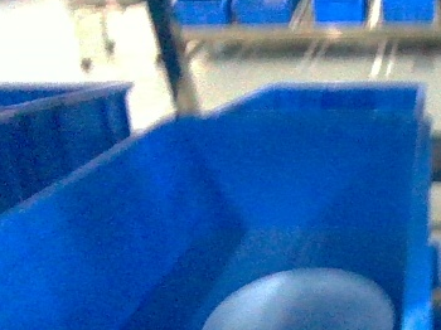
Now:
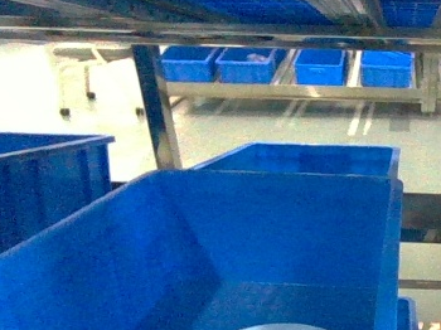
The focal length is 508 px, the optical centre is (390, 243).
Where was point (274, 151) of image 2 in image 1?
[294, 93]
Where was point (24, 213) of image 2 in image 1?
[49, 165]
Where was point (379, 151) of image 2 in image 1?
[404, 89]
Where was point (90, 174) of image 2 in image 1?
[110, 124]
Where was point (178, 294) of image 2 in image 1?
[204, 242]
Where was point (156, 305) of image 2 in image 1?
[183, 254]
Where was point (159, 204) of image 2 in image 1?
[179, 150]
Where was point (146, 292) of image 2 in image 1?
[172, 241]
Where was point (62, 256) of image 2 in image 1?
[82, 206]
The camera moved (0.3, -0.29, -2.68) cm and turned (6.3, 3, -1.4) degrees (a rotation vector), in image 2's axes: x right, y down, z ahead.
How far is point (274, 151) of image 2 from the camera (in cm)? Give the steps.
In image 1: (294, 93)
Lens distortion: small
Corrected for the turn = (294, 93) rotated by (-6.3, -3, 1.4) degrees = (272, 148)
Disparity in y = 148 - 151 = -3 px, too small to triangulate
Depth: about 109.7 cm
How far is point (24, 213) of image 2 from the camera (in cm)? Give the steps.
In image 1: (49, 165)
Lens distortion: small
Corrected for the turn = (49, 165) rotated by (-6.3, -3, 1.4) degrees = (15, 211)
Disparity in x = 15 - 24 = -9 px, too small to triangulate
Depth: about 85.5 cm
